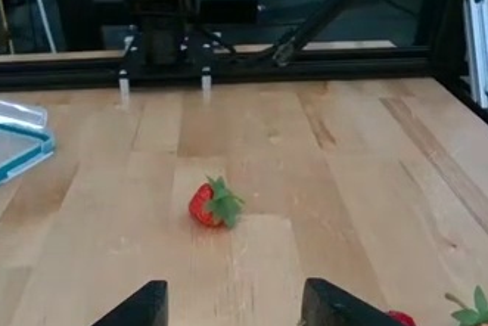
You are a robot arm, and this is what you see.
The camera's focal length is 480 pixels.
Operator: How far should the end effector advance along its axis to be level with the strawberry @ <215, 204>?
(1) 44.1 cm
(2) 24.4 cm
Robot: 2
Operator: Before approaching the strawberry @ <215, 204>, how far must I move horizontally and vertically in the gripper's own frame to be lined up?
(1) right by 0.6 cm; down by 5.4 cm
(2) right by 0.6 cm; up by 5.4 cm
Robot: 1
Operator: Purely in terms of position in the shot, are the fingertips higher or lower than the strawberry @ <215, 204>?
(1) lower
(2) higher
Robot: 1
